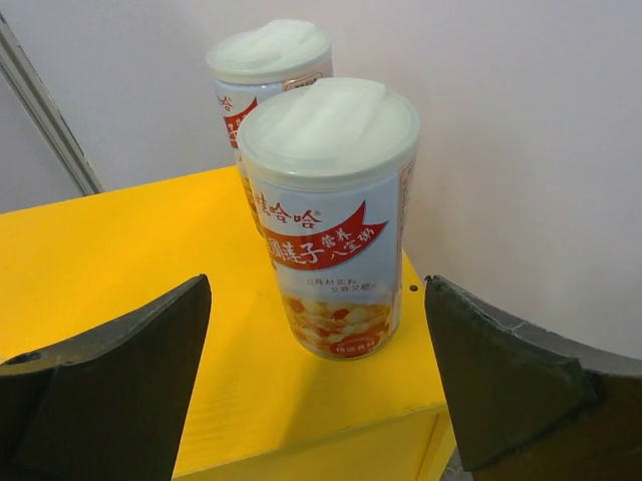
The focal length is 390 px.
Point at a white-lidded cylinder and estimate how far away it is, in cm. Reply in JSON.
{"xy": [328, 147], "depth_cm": 12.6}
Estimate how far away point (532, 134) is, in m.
0.304
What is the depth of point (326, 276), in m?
0.154
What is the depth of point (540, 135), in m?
0.302
